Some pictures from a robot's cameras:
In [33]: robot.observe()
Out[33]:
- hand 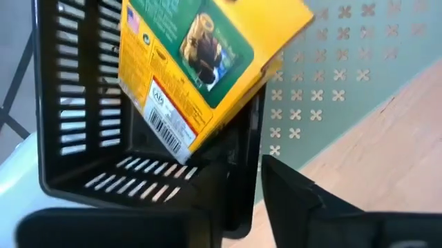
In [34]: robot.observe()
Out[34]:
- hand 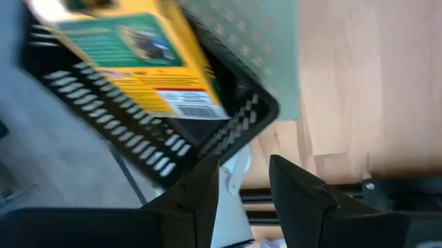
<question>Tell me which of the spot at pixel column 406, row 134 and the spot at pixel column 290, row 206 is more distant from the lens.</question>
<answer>The spot at pixel column 406, row 134</answer>
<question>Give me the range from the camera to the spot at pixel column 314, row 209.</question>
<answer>64 millimetres</answer>
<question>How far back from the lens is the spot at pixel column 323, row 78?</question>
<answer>292 millimetres</answer>
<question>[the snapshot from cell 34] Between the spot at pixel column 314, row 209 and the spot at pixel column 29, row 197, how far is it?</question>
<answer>3343 millimetres</answer>
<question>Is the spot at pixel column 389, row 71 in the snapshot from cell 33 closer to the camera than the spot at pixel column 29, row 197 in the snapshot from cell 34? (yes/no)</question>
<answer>Yes</answer>
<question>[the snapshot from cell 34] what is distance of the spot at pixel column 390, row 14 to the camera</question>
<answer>243 millimetres</answer>
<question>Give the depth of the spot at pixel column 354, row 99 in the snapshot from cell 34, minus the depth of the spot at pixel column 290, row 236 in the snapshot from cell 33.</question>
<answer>218 millimetres</answer>
